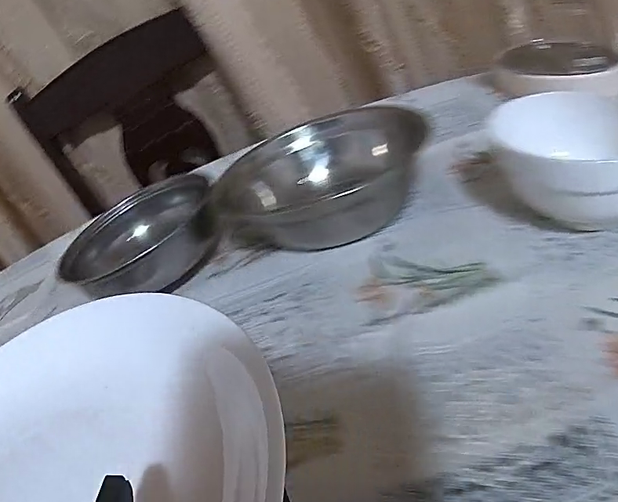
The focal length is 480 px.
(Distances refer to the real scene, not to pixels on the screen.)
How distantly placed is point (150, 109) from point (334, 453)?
2.288 feet

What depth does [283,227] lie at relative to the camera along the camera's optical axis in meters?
0.303

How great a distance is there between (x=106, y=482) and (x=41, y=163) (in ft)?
2.731

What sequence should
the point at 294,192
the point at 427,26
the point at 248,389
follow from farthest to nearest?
1. the point at 427,26
2. the point at 294,192
3. the point at 248,389

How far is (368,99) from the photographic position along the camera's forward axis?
731mm

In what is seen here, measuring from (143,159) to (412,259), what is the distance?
2.065ft

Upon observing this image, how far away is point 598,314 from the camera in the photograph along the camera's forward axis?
0.669 ft

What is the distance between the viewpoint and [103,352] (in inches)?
6.57

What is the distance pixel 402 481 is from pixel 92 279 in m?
0.247

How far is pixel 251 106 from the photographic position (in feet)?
2.234

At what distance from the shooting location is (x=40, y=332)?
0.178 m

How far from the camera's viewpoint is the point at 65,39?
696mm

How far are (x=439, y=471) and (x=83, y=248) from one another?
0.340 m

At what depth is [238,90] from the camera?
2.206 feet

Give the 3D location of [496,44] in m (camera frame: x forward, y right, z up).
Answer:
(0.711, 0.321, 0.353)

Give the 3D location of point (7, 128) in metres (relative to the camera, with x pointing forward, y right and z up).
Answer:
(0.730, -0.515, 0.250)

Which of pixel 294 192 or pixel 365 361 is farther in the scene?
pixel 294 192

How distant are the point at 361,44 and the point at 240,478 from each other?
71.2 cm

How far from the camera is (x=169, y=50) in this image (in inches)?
27.77

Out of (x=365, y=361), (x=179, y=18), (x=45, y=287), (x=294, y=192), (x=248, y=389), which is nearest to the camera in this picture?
(x=248, y=389)

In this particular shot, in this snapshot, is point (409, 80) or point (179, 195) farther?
point (409, 80)

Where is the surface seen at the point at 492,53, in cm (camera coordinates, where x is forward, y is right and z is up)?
(73.1, 32.1, 34.3)
